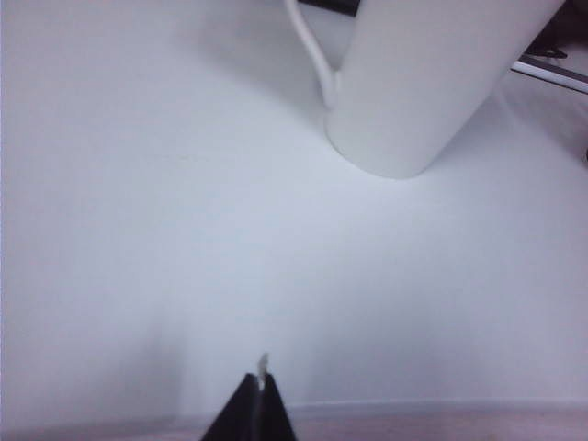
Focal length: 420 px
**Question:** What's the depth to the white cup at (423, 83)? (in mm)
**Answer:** 190

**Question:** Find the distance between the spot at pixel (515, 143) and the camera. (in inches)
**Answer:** 11.9

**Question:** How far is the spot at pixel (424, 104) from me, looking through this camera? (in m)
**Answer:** 0.198

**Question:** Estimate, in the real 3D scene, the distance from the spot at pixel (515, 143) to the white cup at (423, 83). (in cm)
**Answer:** 14.9

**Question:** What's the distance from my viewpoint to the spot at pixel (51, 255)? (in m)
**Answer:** 0.153

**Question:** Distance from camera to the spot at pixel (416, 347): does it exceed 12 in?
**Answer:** No

